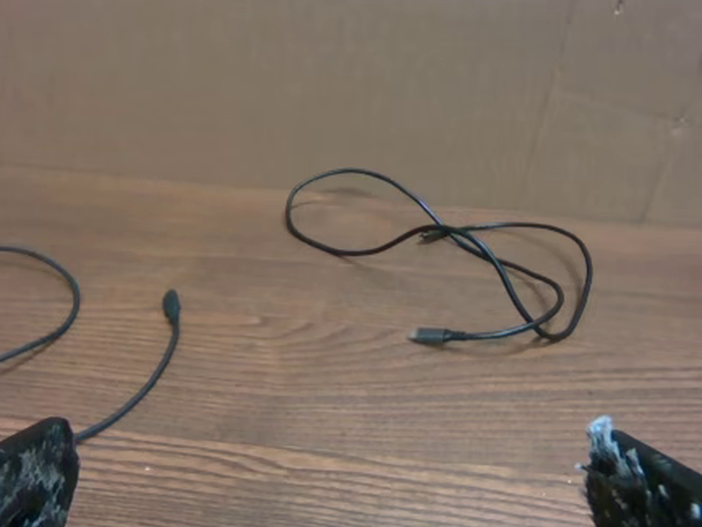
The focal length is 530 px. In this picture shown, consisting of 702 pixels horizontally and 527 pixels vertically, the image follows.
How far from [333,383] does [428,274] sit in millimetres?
167

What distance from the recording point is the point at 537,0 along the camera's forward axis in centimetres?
51.5

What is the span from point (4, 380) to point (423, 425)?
26.6cm

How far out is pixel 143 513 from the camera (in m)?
0.258

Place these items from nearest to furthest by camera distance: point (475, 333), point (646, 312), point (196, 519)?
1. point (196, 519)
2. point (475, 333)
3. point (646, 312)

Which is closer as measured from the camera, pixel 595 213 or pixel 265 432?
pixel 265 432

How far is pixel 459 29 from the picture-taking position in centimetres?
53.2

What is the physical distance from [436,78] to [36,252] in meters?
0.425

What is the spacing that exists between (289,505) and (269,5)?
0.468m

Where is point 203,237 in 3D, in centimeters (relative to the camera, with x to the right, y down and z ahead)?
(-14.3, -2.5, 50.6)

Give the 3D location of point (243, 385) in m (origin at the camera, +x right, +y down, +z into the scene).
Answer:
(-0.070, 0.079, 0.340)

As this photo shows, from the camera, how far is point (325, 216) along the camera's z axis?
565mm

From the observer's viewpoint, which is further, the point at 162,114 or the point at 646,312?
the point at 162,114

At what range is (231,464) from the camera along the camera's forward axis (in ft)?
0.939

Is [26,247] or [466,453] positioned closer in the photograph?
[466,453]

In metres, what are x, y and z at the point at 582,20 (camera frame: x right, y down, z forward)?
(0.229, -0.240, 0.521)

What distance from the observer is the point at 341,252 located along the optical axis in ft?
1.638

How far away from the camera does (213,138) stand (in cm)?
60.1

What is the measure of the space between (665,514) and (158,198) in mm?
574

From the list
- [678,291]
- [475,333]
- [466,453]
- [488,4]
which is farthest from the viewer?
[488,4]

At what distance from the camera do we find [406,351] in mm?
382

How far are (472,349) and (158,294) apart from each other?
0.249 metres

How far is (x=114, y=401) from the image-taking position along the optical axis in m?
0.319
